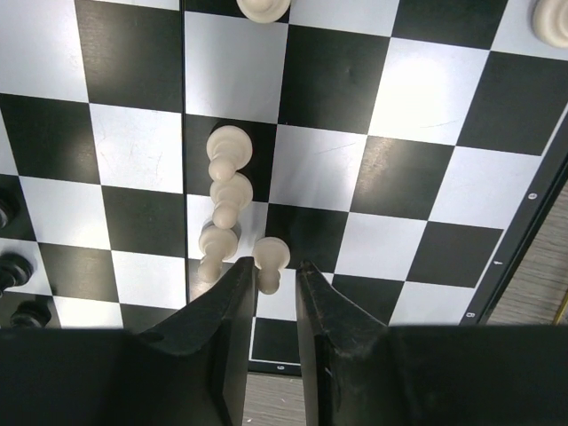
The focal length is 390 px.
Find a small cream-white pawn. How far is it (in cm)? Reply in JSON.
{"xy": [270, 248], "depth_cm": 15.1}
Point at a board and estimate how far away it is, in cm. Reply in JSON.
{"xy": [416, 115], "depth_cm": 12.9}
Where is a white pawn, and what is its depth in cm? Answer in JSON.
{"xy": [228, 142], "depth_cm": 12.9}
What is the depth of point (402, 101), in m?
0.127
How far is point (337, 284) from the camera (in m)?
0.170
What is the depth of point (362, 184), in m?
0.143
